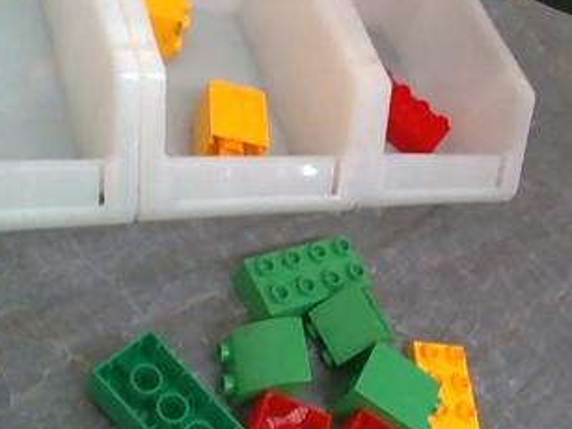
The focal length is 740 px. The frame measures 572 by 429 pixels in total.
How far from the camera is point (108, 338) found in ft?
1.090

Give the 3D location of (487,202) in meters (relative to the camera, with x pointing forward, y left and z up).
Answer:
(0.448, -0.125, 0.007)

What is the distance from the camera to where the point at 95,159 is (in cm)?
32.9

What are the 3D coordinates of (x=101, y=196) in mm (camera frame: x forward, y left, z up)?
(333, 81, 7)

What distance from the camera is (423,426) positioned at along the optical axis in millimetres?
329

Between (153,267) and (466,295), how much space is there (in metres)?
0.186

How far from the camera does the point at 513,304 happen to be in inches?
17.35

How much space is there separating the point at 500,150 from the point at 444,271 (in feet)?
0.279

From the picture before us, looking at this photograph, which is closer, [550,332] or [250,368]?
[250,368]

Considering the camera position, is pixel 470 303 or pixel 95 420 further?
pixel 470 303

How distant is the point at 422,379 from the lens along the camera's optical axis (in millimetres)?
344

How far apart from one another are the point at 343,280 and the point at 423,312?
0.062 meters

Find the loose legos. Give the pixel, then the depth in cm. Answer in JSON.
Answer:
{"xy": [310, 428], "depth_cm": 32.4}

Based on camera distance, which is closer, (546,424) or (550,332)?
(546,424)

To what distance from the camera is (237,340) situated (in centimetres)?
33.5

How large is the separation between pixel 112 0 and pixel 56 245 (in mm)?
113

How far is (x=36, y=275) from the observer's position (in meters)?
0.337

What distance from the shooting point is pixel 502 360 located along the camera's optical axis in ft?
1.348
